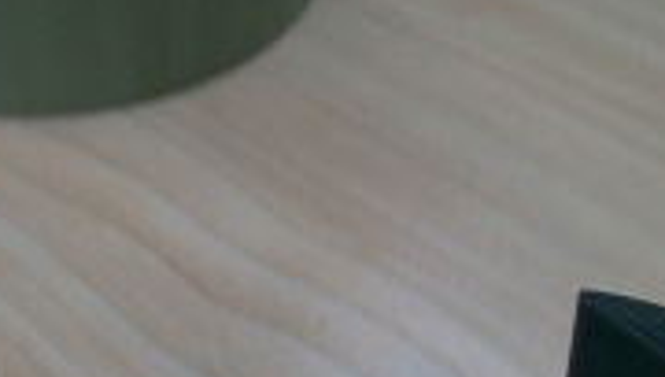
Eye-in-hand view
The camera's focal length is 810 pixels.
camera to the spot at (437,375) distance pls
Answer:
approx. 0.16 m
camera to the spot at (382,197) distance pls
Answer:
approx. 0.19 m
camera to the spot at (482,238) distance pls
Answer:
approx. 0.19 m
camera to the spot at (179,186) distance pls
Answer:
approx. 0.19 m
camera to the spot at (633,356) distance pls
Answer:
approx. 0.09 m
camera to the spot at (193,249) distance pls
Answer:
approx. 0.18 m
